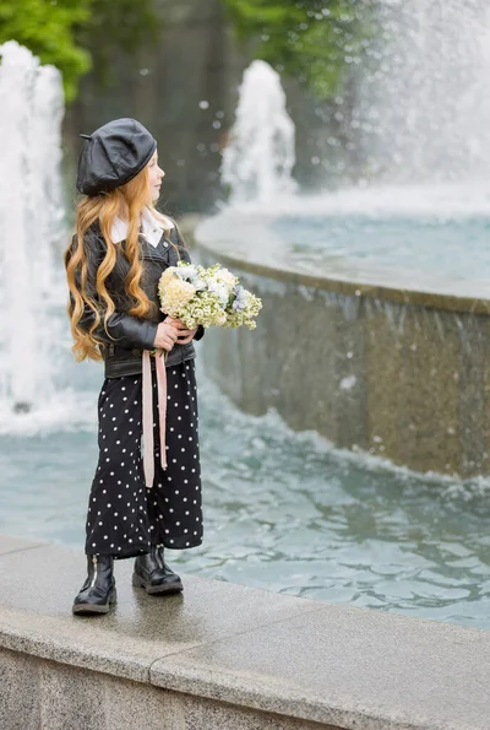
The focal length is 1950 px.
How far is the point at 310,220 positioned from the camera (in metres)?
18.5

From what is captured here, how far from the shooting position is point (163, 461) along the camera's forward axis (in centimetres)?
613

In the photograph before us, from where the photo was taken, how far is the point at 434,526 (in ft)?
28.3

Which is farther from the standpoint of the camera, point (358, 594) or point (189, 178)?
point (189, 178)

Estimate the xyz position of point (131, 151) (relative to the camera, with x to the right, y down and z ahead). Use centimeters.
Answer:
(-34, -65, 593)

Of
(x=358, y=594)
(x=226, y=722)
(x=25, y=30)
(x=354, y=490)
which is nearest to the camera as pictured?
(x=226, y=722)

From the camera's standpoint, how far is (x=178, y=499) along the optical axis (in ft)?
20.5

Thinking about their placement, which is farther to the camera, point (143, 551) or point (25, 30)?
point (25, 30)

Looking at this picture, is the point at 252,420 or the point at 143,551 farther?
the point at 252,420

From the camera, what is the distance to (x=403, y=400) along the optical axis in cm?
976

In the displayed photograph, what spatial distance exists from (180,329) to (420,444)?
3799 millimetres

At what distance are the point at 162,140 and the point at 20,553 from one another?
3692cm

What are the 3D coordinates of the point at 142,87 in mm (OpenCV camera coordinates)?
(-2334, -6317, 44588)

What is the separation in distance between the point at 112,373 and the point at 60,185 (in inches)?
1140

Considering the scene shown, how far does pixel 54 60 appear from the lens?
35.6m

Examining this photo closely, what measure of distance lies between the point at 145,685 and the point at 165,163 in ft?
124

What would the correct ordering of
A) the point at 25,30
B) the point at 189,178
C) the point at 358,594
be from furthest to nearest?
the point at 189,178 → the point at 25,30 → the point at 358,594

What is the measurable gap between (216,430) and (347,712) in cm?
701

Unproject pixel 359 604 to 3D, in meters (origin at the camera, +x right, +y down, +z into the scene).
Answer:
(0.42, 0.88, 7.22)

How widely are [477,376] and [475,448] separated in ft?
1.13

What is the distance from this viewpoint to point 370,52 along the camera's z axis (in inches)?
1458

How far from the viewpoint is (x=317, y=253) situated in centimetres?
1291

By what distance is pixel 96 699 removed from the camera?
18.0 feet
